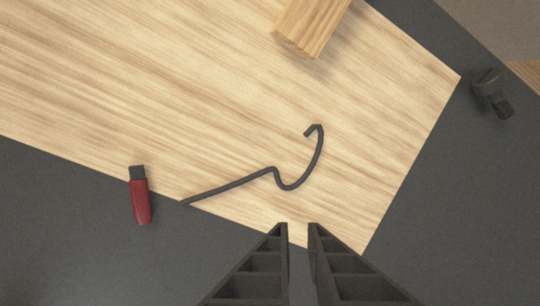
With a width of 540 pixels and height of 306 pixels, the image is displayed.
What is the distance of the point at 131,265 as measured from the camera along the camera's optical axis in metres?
0.280

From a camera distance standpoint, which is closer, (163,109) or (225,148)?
(163,109)

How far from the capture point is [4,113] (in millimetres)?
226

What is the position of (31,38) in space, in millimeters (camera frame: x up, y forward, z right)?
(84, 221, -175)

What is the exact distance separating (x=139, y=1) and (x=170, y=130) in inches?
4.05

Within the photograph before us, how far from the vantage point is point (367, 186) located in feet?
1.087

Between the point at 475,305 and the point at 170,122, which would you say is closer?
the point at 170,122

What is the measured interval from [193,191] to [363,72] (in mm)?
201

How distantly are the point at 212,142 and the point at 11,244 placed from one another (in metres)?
0.183

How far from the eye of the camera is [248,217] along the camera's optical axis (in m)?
0.300

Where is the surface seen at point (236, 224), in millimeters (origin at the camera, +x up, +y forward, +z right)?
(-71, 299, -33)

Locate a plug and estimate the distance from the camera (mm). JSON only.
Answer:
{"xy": [140, 195], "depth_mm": 258}

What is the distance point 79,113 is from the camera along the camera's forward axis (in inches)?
9.45

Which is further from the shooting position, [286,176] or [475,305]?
[475,305]

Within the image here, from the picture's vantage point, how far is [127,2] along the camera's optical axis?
23.2 cm

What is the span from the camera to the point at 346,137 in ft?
1.019

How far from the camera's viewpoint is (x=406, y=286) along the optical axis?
0.383m

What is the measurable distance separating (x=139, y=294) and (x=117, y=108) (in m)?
0.177
